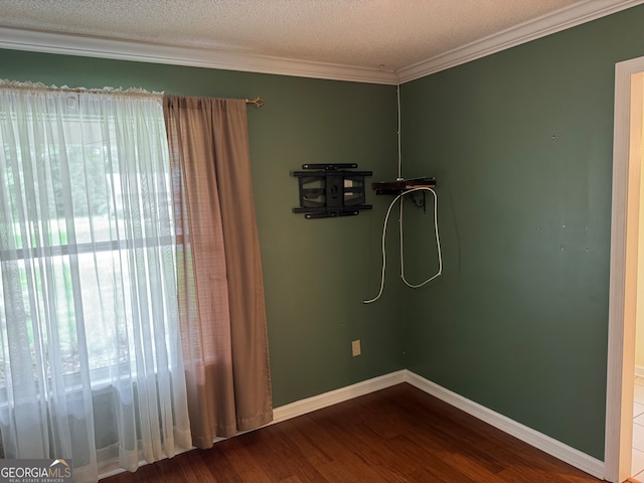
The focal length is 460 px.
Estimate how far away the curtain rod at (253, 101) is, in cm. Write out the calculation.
Opposite edges: (246, 104), (265, 100)
Real size ≈ 12.1 cm
Size in the image = √((265 − 246)² + (104 − 100)²) = 19 px
Depth = focal length × real size ÷ size in the image = 460 × 12.1 ÷ 19 = 292.9 cm
